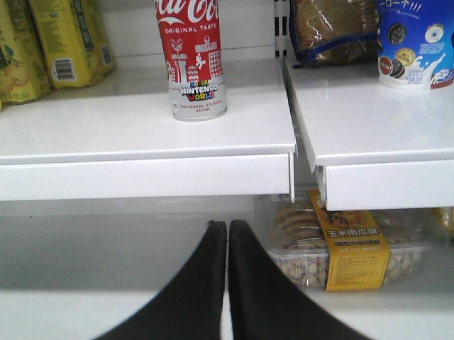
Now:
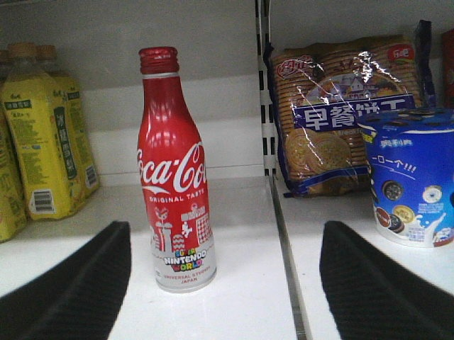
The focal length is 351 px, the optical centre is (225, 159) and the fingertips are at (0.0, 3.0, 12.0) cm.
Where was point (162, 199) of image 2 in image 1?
[177, 29]
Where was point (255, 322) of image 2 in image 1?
[259, 132]
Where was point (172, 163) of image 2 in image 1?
out of view
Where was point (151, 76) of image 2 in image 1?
out of view
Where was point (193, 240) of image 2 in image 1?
[206, 72]
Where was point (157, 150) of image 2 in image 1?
out of view
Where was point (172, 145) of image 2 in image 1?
out of view
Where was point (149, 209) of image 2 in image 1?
[165, 42]
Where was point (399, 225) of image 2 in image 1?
[400, 69]
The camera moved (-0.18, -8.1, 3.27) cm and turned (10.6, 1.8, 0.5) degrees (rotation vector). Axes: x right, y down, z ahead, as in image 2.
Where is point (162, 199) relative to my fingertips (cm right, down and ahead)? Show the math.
In image 1: (177, 29)
Lens distortion: small
Without the rotation = (177, 29) rotated by (-10.6, -1.8, -0.5) degrees = (167, 99)
Disparity in y = 99 − 199 = -100 px
Pixels from centre = 99 − 159 = -60 px
Depth = (focal length × move down − pixels from centre × move ahead) ÷ disparity = (351 × (-8.1) − (-60) × 3.27) ÷ (-100) = (-2843.1 − (-196.2)) ÷ (-100) = -2646.9 ÷ (-100) = 26.5 cm
Right of the camera = (x − centre x) × depth ÷ focal length = (162 − 225) × 26.5 ÷ 351 = -4.8 cm
Down from the camera = (y − centre y) × depth ÷ focal length = (199 − 159) × 26.5 ÷ 351 = 3.0 cm
Offset = (right, down, depth) − fingertips = (-4.8, 3.0, 26.5) − (0.0, 3.0, 12.0) = (-4.8, 0.0, 14.5) cm
Is that point where the fingertips would close? no
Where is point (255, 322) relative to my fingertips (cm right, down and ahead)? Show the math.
In image 1: (259, 132)
Lens distortion: small
Without the rotation = (259, 132) rotated by (-10.6, -1.8, -0.5) degrees = (248, 197)
Disparity in y = 197 − 322 = -125 px
Pixels from centre = 197 − 159 = 38 px
Depth = (focal length × move down − pixels from centre × move ahead) ÷ disparity = (351 × (-8.1) − 38 × 3.27) ÷ (-125) = (-2843.1 − 124.26) ÷ (-125) = -2967.36 ÷ (-125) = 23.7 cm
Right of the camera = (x − centre x) × depth ÷ focal length = (255 − 225) × 23.7 ÷ 351 = 2.0 cm
Down from the camera = (y − centre y) × depth ÷ focal length = (322 − 159) × 23.7 ÷ 351 = 11.0 cm
Offset = (right, down, depth) − fingertips = (2.0, 11.0, 23.7) − (0.0, 3.0, 12.0) = (2.0, 8.0, 11.7) cm
Is that point where the fingertips would close? no
